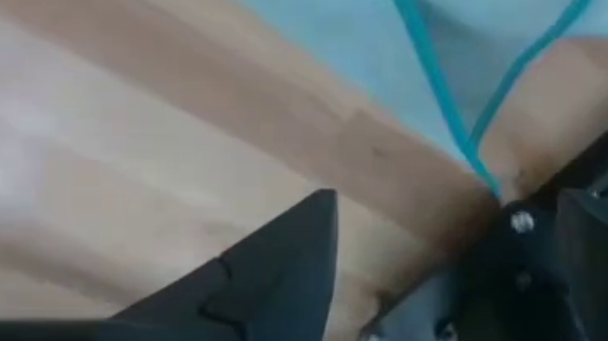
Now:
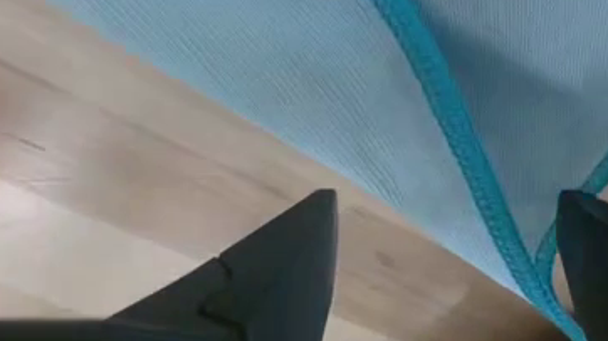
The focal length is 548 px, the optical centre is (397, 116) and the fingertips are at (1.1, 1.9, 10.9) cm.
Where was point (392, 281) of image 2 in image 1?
[382, 169]
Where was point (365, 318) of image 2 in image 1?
[361, 197]
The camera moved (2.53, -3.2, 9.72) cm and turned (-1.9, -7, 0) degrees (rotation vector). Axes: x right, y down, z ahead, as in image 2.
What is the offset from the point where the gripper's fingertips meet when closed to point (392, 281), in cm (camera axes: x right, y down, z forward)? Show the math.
Same point in image 1: (382, 169)
Lens distortion: small
With the camera's turn undone = (382, 169) rotated by (1.9, 7, 0) degrees = (449, 151)
Shift in y = 151 − 281 = -130 px
Pixels from centre = 151 − 116 = 35 px
Depth = (focal length × move down − pixels from centre × move ahead) / shift = (548 × (-3.2) − 35 × 9.72) / (-130) = (-1753.6 − 340.2) / (-130) = -2093.8 / (-130) = 16.1 cm
Right of the camera = (x − centre x) × depth / focal length = (392 − 397) × 16.1 / 548 = -0.1 cm
Down from the camera = (y − centre y) × depth / focal length = (281 − 116) × 16.1 / 548 = 4.8 cm
From the fingertips = (right, down, depth) − fingertips = (-0.1, 4.8, 16.1) − (1.1, 1.9, 10.9) = (-1.2, 2.9, 5.2) cm
Between the fingers? no
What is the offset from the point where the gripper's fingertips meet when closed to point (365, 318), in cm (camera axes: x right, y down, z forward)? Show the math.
Same point in image 1: (361, 197)
Lens distortion: small
With the camera's turn undone = (361, 197) rotated by (1.9, 7, 0) degrees = (428, 178)
Shift in y = 178 − 318 = -140 px
Pixels from centre = 178 − 116 = 62 px
Depth = (focal length × move down − pixels from centre × move ahead) / shift = (548 × (-3.2) − 62 × 9.72) / (-140) = (-1753.6 − 602.64) / (-140) = -2356.24 / (-140) = 16.8 cm
Right of the camera = (x − centre x) × depth / focal length = (365 − 397) × 16.8 / 548 = -1.0 cm
Down from the camera = (y − centre y) × depth / focal length = (318 − 116) × 16.8 / 548 = 6.2 cm
From the fingertips = (right, down, depth) − fingertips = (-1.0, 6.2, 16.8) − (1.1, 1.9, 10.9) = (-2.1, 4.3, 5.9) cm
Between the fingers? no
